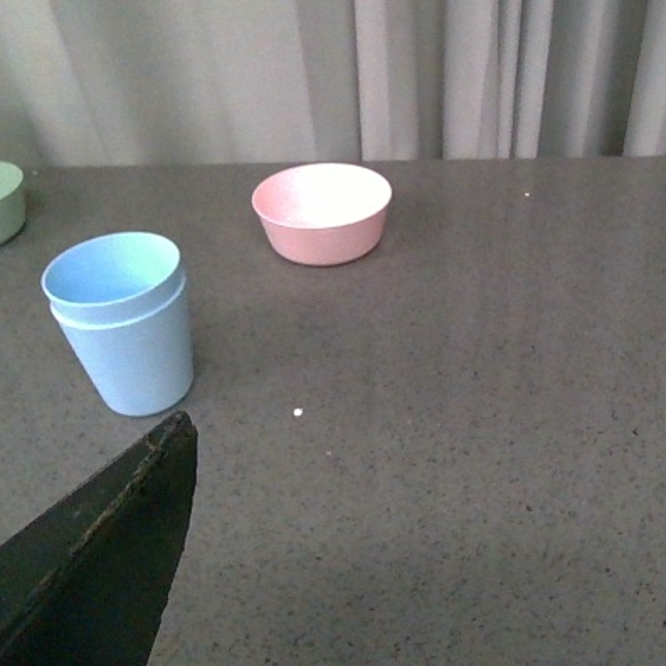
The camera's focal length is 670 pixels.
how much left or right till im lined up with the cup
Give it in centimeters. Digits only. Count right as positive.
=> -16.8
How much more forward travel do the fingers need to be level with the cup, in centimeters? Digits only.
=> 23.8
